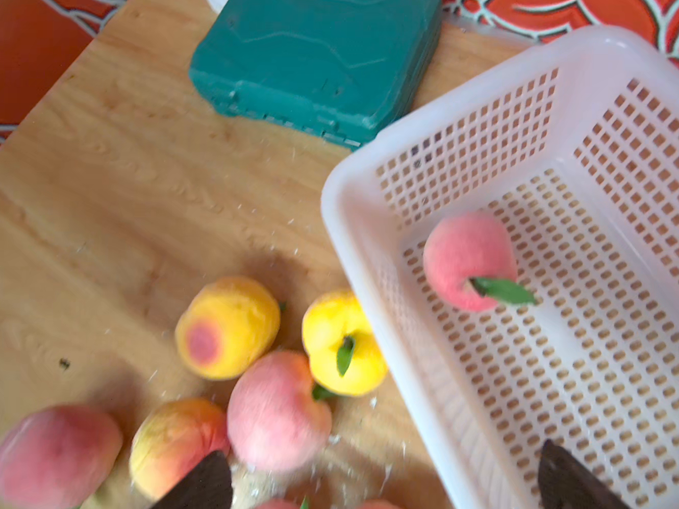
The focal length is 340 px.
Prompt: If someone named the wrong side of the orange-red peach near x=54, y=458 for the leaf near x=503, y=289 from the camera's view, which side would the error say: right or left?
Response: left

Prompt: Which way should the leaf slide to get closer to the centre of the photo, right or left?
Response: left

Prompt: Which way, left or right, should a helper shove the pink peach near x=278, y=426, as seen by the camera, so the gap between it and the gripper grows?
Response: left

